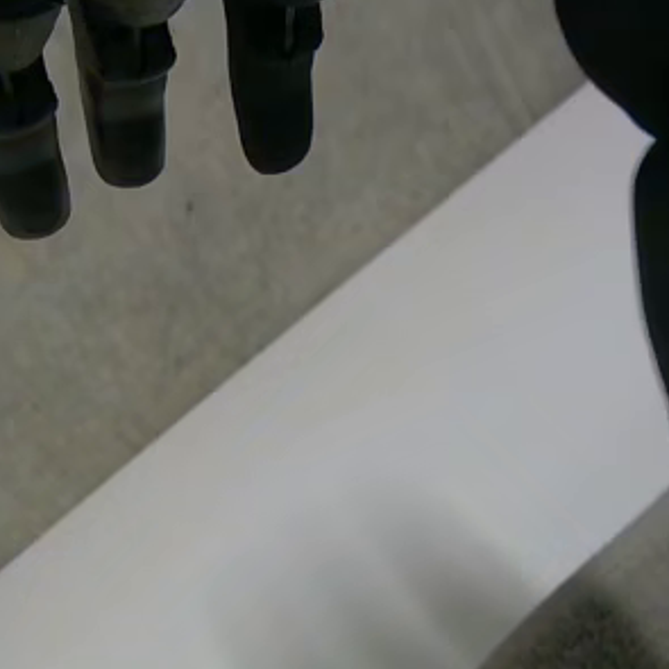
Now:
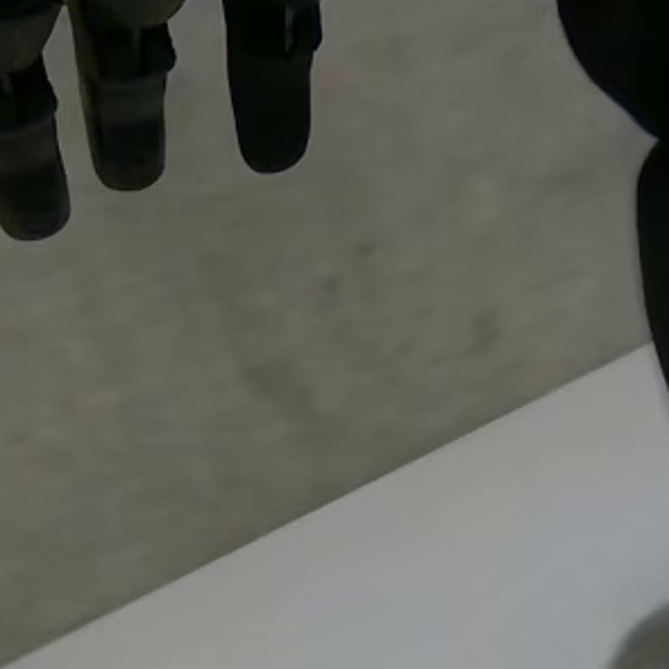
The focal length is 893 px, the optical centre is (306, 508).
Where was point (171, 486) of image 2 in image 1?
[393, 112]
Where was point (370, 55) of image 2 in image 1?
out of view
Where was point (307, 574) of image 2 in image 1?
[584, 171]
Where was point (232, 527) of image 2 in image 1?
[468, 148]
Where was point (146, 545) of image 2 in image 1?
[377, 189]
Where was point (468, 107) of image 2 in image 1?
out of view
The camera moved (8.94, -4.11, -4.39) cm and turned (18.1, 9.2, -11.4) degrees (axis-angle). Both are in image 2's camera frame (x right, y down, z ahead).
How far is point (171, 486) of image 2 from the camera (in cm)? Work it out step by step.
Same point in image 1: (393, 112)
Lens distortion: small
With the camera's turn undone = (393, 112) rotated by (-18.1, -9.2, 11.4) degrees = (291, 426)
Parallax in x = 291 - 171 = 120 px
Pixels from centre = 291 - 306 = -15 px
Depth = (focal length · move right - pixels from centre · move ahead) / parallax = (893 · 8.94 - (-15) · (-4.39)) / 120 = (7983.42 - 65.85) / 120 = 7917.57 / 120 = 66.0 cm
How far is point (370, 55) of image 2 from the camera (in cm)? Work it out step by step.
Same point in image 1: out of view, so can't triangulate
Depth by eye ≈ 65.0 cm
